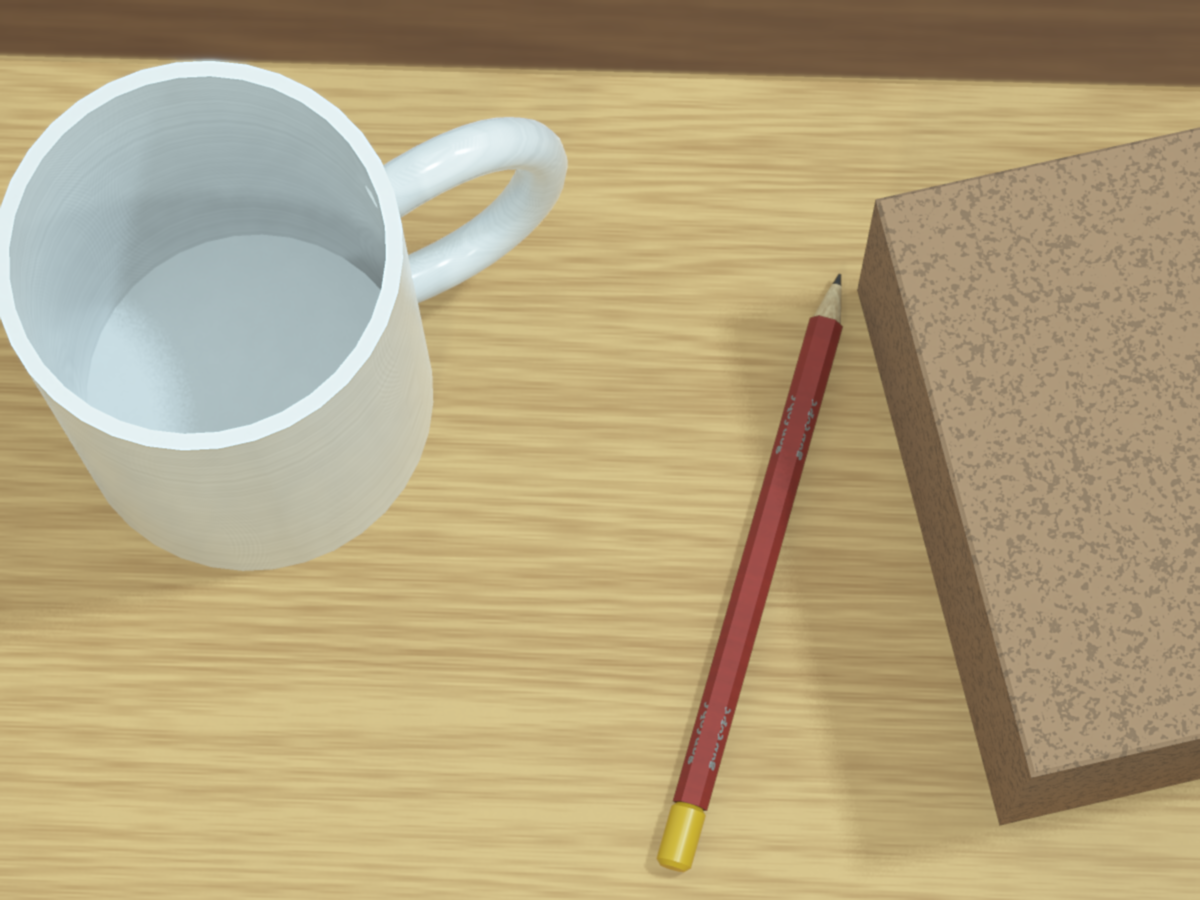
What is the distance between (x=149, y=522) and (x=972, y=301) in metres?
0.167

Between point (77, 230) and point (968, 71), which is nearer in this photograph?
point (77, 230)

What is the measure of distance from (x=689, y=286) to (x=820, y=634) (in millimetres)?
79

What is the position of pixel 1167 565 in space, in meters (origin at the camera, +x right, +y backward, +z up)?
(0.105, -0.608, -0.021)

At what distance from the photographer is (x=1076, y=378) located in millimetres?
618

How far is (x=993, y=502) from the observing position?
24.07 inches

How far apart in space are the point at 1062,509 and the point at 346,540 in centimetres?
14.9

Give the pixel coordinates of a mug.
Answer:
(244, 300)

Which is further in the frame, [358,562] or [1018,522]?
[358,562]

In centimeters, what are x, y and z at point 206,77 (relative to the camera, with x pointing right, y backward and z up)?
(-7.2, -60.0, 6.8)

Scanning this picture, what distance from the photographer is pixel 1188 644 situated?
23.76 inches

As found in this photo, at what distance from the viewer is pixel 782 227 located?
0.686m

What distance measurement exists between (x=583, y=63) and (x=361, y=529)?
3.285 feet

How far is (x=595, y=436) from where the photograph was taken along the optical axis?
0.674 metres

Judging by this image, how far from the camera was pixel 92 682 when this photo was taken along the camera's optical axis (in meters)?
0.662

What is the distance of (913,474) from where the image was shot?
660mm

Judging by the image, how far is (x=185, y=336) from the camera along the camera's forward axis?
2.221ft
